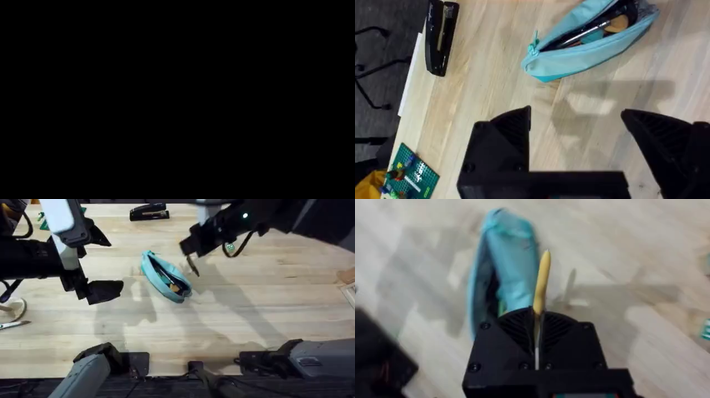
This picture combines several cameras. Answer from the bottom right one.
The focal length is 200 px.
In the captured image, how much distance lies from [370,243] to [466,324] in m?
0.285

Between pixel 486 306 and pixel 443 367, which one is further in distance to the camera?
pixel 443 367

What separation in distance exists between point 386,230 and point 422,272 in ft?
0.418

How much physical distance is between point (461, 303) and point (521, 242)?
0.175 meters

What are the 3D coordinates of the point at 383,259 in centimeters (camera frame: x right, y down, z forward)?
(-32.4, -7.6, 43.2)

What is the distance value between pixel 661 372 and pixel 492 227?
0.339 m

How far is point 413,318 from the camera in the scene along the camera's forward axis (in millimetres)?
417

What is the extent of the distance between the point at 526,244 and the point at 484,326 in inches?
8.27

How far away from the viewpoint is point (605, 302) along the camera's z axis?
1.109ft

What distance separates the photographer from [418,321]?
0.415 m

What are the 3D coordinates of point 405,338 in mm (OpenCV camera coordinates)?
(-270, 91, 422)

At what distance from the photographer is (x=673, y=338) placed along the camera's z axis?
317 millimetres

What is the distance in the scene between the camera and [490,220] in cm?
27.7

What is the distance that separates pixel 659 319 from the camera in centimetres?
32.1

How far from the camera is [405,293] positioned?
1.380 ft

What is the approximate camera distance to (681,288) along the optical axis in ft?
1.032

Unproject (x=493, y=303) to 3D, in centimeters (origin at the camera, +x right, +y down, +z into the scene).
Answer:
(-7.0, 1.4, 34.4)

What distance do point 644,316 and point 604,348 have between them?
0.080 metres

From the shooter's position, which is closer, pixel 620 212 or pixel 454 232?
pixel 620 212

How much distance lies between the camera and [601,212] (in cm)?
33.9

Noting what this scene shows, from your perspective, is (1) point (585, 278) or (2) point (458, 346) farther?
(2) point (458, 346)
